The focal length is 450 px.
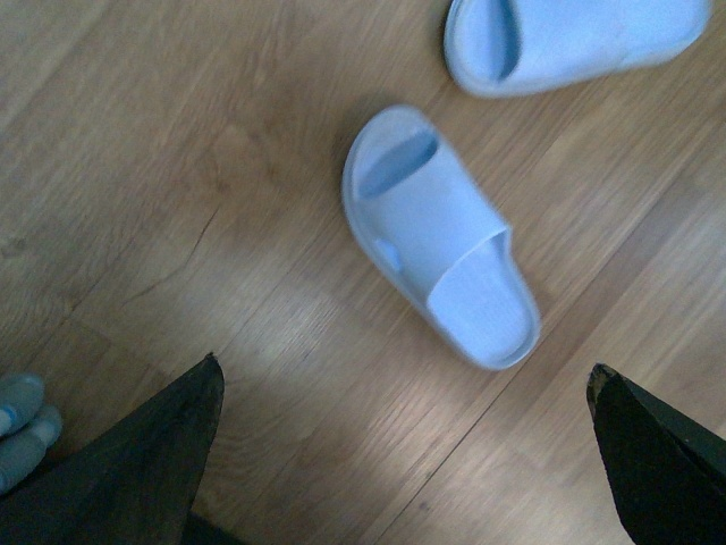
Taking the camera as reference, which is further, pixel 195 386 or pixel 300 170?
pixel 300 170

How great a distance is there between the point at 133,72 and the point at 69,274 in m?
0.15

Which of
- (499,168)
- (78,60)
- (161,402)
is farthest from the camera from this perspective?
(499,168)

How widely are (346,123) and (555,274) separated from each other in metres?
0.23

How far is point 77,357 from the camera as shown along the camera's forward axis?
0.33 metres

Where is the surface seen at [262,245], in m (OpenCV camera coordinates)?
(-0.075, -0.025, 0.342)

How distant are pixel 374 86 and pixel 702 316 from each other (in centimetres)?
39.3

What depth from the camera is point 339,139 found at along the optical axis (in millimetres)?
341

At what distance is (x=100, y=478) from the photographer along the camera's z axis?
6.4cm

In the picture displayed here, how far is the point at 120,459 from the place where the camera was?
0.221 ft

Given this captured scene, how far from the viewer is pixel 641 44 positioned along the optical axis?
36.2 centimetres

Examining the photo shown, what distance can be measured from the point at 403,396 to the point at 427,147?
20.6 centimetres

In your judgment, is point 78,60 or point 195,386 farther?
point 78,60

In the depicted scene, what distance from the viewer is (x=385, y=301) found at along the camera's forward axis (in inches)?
14.64

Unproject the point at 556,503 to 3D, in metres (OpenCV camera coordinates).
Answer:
(0.190, 0.220, 0.441)

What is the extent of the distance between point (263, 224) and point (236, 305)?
66 mm

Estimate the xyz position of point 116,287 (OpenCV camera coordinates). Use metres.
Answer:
(-0.177, 0.006, 0.323)

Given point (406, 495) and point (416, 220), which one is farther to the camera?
point (406, 495)

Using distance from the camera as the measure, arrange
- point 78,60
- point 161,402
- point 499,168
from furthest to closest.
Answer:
point 499,168
point 78,60
point 161,402

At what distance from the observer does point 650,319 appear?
0.43m

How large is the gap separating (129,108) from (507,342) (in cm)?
33.8

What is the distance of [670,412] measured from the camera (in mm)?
80

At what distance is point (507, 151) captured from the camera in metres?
0.37
